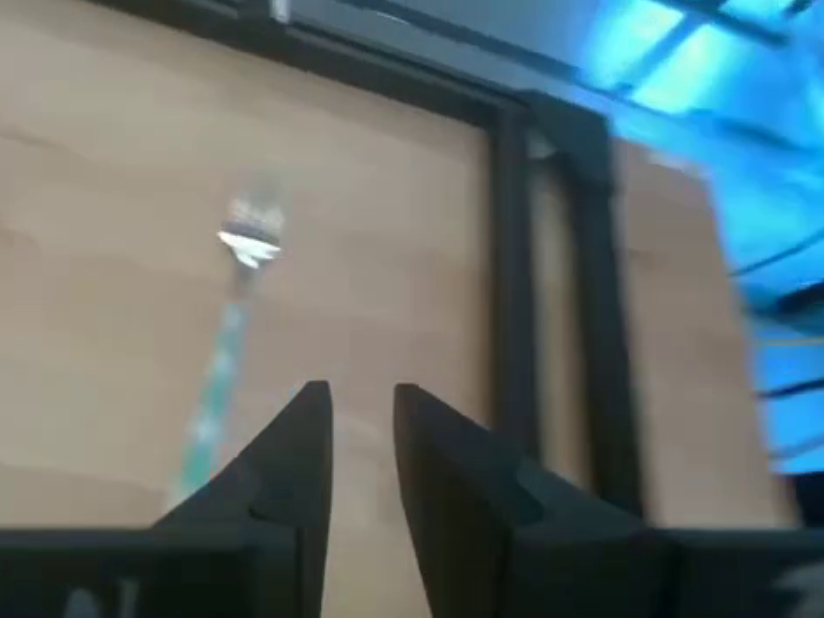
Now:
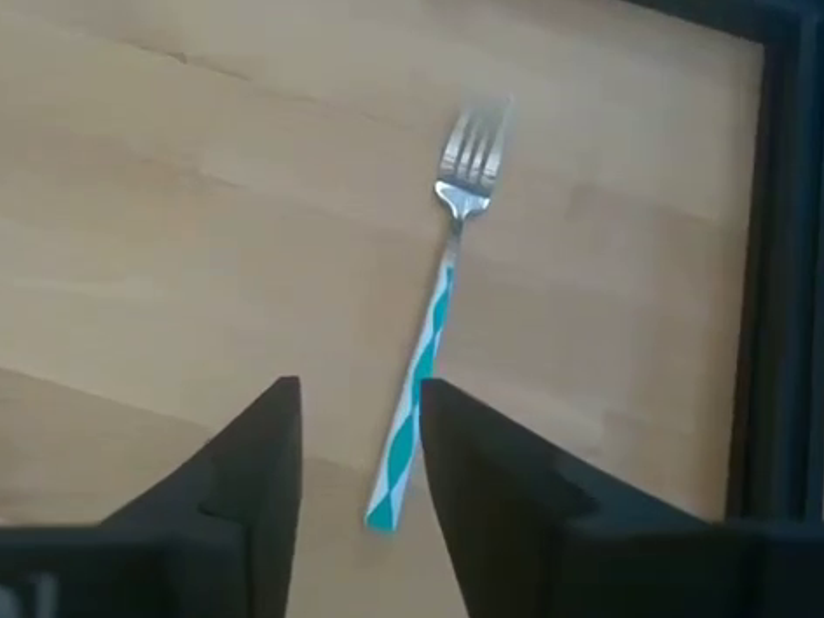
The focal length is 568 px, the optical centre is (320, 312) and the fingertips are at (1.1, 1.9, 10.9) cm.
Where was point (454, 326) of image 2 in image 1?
[249, 354]
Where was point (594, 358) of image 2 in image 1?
[370, 373]
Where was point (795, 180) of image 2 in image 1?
[510, 227]
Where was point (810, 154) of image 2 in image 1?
[519, 207]
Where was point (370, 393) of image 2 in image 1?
[172, 420]
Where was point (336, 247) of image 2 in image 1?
[134, 291]
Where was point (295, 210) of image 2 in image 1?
[96, 261]
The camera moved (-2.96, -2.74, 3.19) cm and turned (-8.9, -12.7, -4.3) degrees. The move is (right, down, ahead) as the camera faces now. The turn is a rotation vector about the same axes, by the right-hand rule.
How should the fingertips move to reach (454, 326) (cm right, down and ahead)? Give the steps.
Same point in image 1: (249, 354)
Lens distortion: small
With the camera's turn undone = (249, 354) rotated by (8.9, 12.7, 4.3) degrees = (376, 265)
Parallax in x = 376 − 454 = -78 px
Pixels from centre = 376 − 320 = 56 px
Depth = (focal length × move right − pixels from centre × move ahead) / parallax = (568 × (-2.96) − 56 × 3.19) / (-78) = (-1681.28 − 178.64) / (-78) = -1859.92 / (-78) = 23.8 cm
Right of the camera = (x − centre x) × depth / focal length = (454 − 320) × 23.8 / 568 = 5.6 cm
Down from the camera = (y − centre y) × depth / focal length = (326 − 312) × 23.8 / 568 = 0.6 cm
Offset = (right, down, depth) − fingertips = (5.6, 0.6, 23.8) − (1.1, 1.9, 10.9) = (4.5, -1.3, 12.9) cm
Would the fingertips close on that exact spot? no
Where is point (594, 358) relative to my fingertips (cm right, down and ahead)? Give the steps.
Same point in image 1: (370, 373)
Lens distortion: small
With the camera's turn undone = (370, 373) rotated by (8.9, 12.7, 4.3) degrees = (499, 294)
Parallax in x = 499 − 594 = -95 px
Pixels from centre = 499 − 320 = 179 px
Depth = (focal length × move right − pixels from centre × move ahead) / parallax = (568 × (-2.96) − 179 × 3.19) / (-95) = (-1681.28 − 571.01) / (-95) = -2252.29 / (-95) = 23.7 cm
Right of the camera = (x − centre x) × depth / focal length = (594 − 320) × 23.7 / 568 = 11.4 cm
Down from the camera = (y − centre y) × depth / focal length = (358 − 312) × 23.7 / 568 = 1.9 cm
Offset = (right, down, depth) − fingertips = (11.4, 1.9, 23.7) − (1.1, 1.9, 10.9) = (10.3, 0.0, 12.8) cm
Would the fingertips close on that exact spot? no
